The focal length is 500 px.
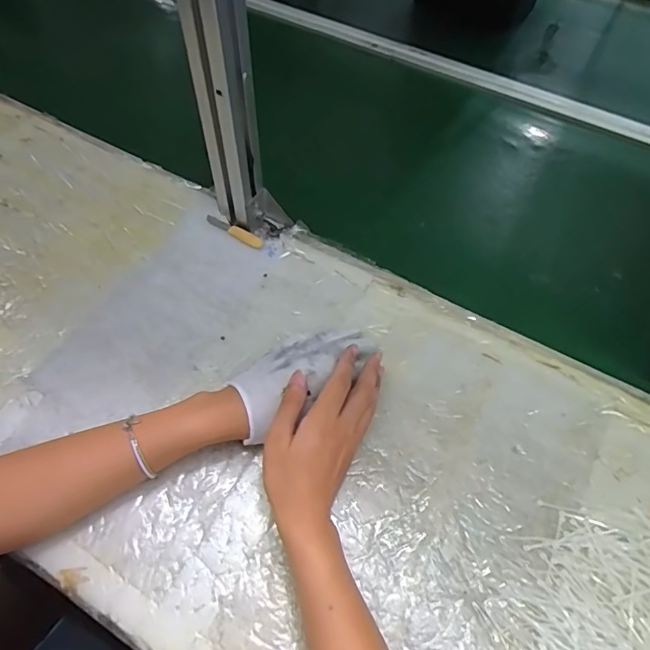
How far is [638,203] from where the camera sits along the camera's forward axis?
0.868 m

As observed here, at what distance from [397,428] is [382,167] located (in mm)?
680

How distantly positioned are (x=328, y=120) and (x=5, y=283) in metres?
0.617

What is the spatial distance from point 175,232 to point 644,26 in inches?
39.70

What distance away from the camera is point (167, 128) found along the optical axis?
125.3cm

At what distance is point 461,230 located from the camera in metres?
0.990

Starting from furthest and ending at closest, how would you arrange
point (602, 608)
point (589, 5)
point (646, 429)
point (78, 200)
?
point (589, 5) > point (78, 200) > point (646, 429) > point (602, 608)

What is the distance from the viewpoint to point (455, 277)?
1041 millimetres

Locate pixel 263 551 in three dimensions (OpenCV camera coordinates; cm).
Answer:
(-5.2, 19.1, 42.0)

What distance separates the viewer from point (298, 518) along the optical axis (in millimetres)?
385

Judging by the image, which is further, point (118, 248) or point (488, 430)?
point (118, 248)

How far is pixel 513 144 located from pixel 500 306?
1.086 ft

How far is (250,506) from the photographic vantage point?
441 mm

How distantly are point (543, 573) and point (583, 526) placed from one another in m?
0.056

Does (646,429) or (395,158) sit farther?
(395,158)

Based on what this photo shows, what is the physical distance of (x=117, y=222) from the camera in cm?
60.6

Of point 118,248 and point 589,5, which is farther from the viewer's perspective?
point 589,5

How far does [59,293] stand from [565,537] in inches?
22.08

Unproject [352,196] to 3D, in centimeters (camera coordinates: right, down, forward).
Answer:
(5.6, -26.8, 103.6)

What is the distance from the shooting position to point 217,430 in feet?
1.421

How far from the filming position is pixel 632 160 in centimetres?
81.5

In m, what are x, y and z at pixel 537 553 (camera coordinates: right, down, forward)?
(0.180, 0.194, 0.421)

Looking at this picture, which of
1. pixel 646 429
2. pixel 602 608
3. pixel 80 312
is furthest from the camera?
pixel 80 312
